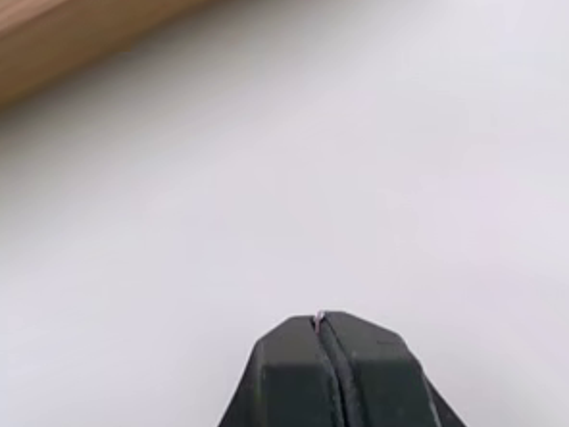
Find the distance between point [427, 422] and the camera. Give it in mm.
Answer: The depth is 69 millimetres.
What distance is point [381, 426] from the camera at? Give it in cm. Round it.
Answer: The camera is 7 centimetres from point [381, 426].
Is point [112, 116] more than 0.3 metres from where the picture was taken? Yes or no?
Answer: No
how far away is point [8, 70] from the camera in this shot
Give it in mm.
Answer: Somewhere near 124 millimetres.
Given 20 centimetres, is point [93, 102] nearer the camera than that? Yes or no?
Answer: Yes
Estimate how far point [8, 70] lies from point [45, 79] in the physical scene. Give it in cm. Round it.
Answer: Around 1 centimetre.
